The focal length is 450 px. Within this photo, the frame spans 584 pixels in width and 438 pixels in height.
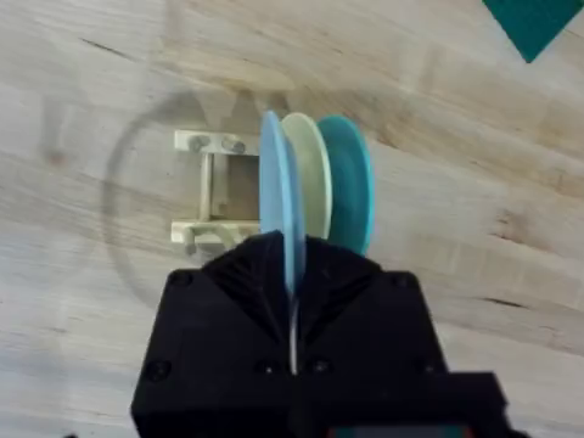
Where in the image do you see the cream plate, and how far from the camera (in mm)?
[309,170], 255 mm

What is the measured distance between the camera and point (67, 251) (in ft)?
1.075

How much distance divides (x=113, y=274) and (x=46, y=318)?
58 mm

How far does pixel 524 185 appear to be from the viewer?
40.9 centimetres

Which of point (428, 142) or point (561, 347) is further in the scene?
point (561, 347)

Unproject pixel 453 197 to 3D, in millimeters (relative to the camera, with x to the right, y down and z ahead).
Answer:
(142, -19, 394)

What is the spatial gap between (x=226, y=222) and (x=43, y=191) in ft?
0.435

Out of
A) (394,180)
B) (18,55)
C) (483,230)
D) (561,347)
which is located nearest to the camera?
(18,55)

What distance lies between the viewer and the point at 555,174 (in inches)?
16.33

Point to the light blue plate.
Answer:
[278,183]

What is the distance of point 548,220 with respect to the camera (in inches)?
16.62

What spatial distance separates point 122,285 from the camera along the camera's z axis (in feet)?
1.120

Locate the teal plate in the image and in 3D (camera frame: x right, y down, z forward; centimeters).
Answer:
[348, 177], at (3.4, -2.5, 26.5)

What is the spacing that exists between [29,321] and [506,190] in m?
0.410

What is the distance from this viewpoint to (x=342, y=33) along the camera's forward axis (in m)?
0.345

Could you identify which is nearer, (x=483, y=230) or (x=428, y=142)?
(x=428, y=142)

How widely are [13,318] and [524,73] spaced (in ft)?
1.507

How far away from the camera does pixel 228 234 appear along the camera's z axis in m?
0.337

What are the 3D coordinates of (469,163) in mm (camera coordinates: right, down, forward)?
(155, -49, 392)

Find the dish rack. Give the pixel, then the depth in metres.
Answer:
(211, 189), 0.337 metres

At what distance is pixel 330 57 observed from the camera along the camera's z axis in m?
0.347
